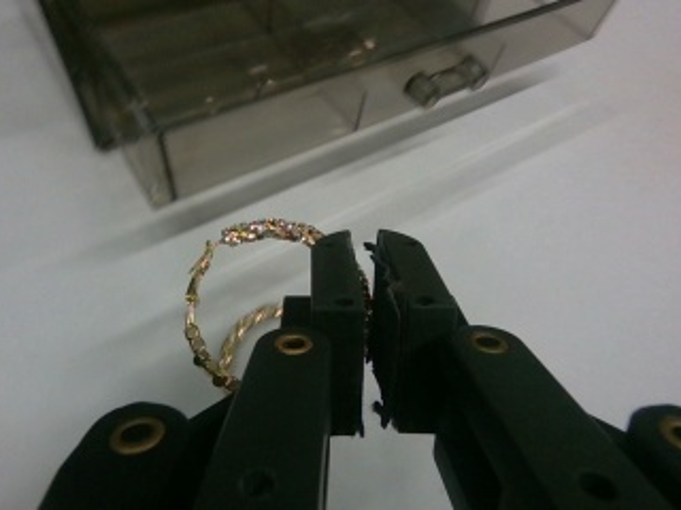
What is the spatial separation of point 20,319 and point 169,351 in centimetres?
5.4

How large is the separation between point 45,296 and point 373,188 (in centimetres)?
13.7

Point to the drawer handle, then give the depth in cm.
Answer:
(445, 83), 17.7 cm

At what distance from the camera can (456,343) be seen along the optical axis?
7.4 cm

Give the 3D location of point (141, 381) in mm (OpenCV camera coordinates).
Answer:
(-65, 41, 148)

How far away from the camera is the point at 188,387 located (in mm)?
148

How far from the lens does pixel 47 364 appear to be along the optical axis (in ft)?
0.484

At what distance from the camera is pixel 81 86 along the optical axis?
17.0cm

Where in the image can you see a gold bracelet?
[220,309]

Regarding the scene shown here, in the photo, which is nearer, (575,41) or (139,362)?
(139,362)

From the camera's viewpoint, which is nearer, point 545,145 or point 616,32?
point 545,145

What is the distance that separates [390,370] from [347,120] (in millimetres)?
109

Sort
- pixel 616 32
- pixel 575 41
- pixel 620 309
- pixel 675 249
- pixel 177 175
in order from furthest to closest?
pixel 616 32 → pixel 575 41 → pixel 675 249 → pixel 620 309 → pixel 177 175

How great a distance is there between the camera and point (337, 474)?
0.139 meters

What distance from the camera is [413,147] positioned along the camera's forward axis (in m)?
0.225

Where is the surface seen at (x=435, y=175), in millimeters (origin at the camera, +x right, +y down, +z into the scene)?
(43, -37, 216)

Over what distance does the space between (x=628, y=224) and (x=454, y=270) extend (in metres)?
0.090

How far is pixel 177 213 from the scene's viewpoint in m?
0.187

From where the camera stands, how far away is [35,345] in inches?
5.92
